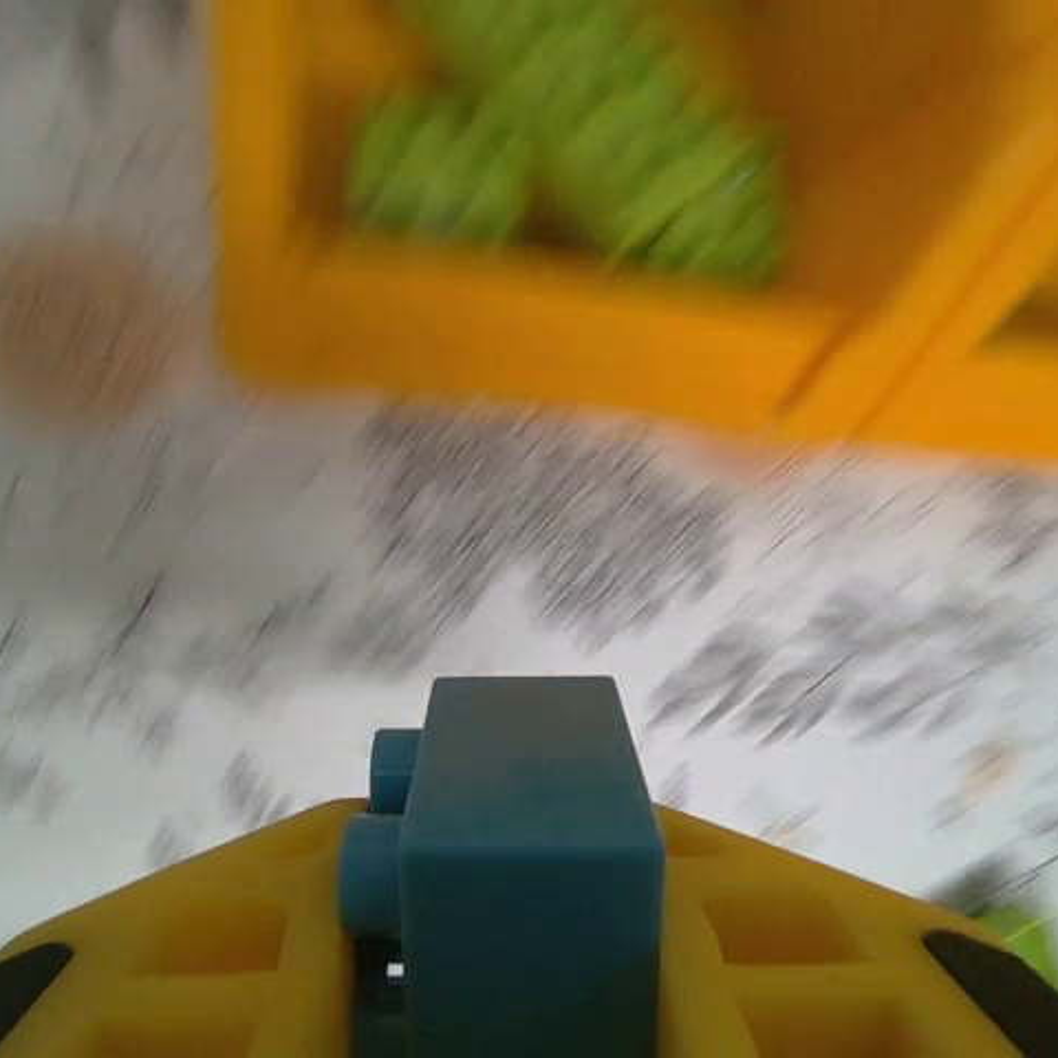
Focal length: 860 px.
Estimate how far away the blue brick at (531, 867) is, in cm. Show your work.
Physical size ≈ 2.0 cm
Edge pixels: (400, 867), (662, 867)
Apparent size = 662 − 400 = 262 px
Distance from the camera = focal length × physical size ÷ apparent size = 860 × 2.0 ÷ 262 = 6.6 cm
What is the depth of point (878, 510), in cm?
20.7
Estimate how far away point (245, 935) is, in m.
0.07
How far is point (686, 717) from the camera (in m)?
0.20
